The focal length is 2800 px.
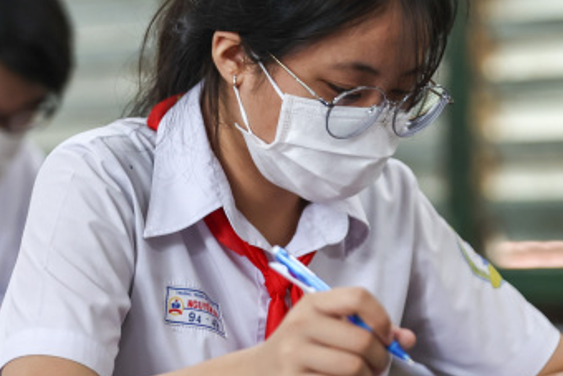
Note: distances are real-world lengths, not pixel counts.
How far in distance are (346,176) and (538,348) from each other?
1.45ft

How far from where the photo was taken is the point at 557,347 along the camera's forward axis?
3514mm

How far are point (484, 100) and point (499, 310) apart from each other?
4.62 meters

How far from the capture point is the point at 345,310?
2.34 metres

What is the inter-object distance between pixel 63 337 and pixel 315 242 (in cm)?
62

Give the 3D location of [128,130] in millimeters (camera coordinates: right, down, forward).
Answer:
(-179, -68, 3282)

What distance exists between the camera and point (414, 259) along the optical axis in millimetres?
3540

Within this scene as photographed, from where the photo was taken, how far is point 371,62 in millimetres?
3033

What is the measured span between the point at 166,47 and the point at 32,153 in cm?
229

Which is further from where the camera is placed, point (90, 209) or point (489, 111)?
point (489, 111)

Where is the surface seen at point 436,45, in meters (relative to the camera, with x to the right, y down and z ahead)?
(0.18, -0.16, 3.18)

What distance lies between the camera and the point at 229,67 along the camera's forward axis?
3.20 metres

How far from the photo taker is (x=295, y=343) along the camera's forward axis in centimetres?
236

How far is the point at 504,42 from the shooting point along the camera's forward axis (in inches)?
319

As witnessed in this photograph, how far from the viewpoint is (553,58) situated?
7.97 meters

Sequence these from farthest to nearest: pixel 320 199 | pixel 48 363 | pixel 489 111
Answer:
pixel 489 111 → pixel 320 199 → pixel 48 363

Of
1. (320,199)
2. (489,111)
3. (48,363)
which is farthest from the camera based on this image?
(489,111)

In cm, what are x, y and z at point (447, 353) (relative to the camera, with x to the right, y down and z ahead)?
(21, 21, 354)

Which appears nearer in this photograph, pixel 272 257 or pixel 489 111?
pixel 272 257

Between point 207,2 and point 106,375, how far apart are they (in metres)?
0.60

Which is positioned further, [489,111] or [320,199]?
[489,111]

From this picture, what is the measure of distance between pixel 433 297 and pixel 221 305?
0.42 metres

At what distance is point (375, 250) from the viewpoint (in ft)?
11.2
